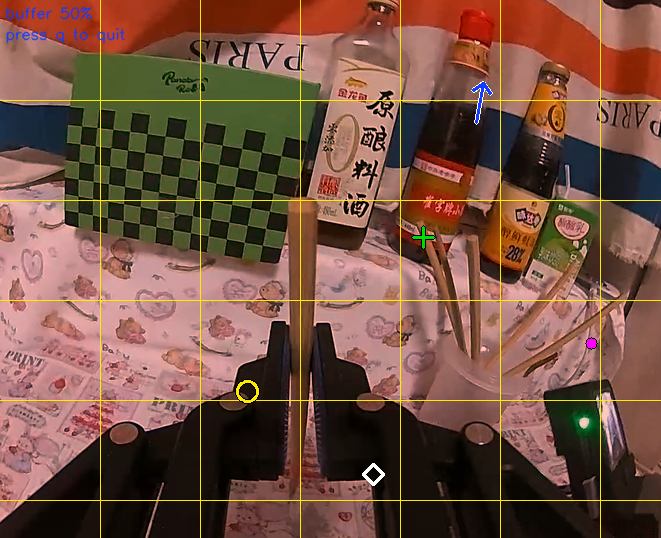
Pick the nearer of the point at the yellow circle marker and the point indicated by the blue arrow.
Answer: The point at the yellow circle marker.
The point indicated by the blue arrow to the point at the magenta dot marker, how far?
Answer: 40.1 cm.
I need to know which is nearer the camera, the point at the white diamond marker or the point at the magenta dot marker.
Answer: The point at the white diamond marker.
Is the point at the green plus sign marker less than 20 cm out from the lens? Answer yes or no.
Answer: No.
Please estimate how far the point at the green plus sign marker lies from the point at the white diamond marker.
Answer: 26.6 cm.
